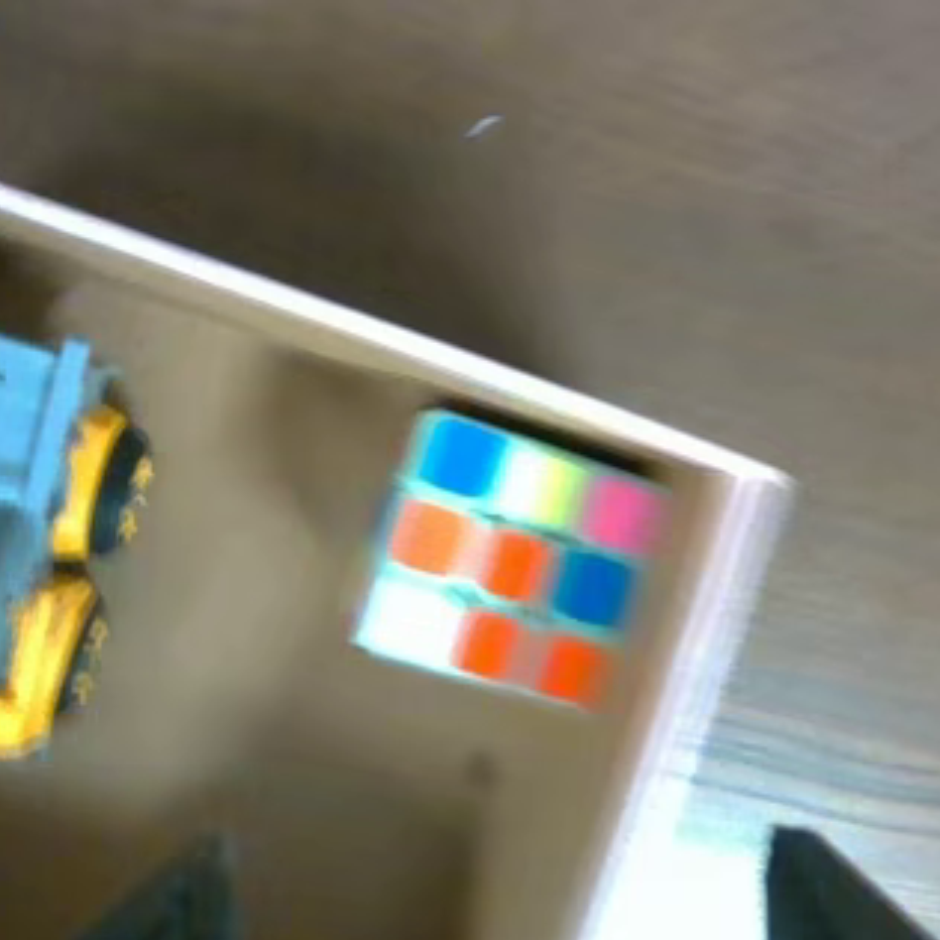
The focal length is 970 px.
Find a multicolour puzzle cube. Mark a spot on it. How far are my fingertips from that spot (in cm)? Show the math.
Where the fingertips would meet: pixel (471, 886), depth ≈ 9.5 cm
Multicolour puzzle cube: pixel (519, 525), depth ≈ 21.9 cm
Ahead = object depth - fingertip depth = 21.9 - 9.5 = 12.4 cm
Right of the fingertips ≈ 1.1 cm
Down from the fingertips ≈ -3.6 cm
Straight-line distance = √(ahead² + right² + down²) = √(12.4² + 1.1² + (-3.6)²) = 13.0 cm
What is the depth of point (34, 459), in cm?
19.3
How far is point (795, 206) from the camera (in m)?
0.28
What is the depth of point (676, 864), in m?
0.30
